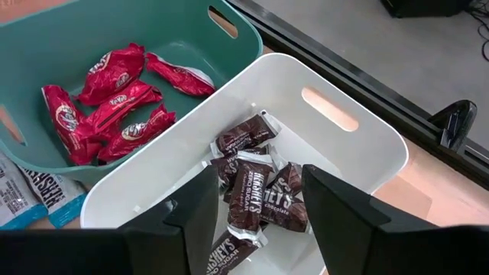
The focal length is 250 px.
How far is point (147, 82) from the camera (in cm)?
27.6
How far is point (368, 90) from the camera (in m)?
0.295
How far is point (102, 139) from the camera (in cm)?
21.9
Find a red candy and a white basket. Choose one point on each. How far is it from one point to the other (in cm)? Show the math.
Red candy: pixel (187, 79), depth ≈ 26.0 cm
White basket: pixel (362, 155), depth ≈ 21.0 cm
Gap across the image ≈ 17.6 cm
Depth gap = 26.0 - 21.0 = 5.0 cm
Straight-line distance = sqrt(gap across the image^2 + depth gap^2) = sqrt(17.6^2 + 5.0^2) = 18.3 cm
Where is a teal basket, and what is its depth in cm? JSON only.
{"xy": [56, 41], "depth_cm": 22.2}
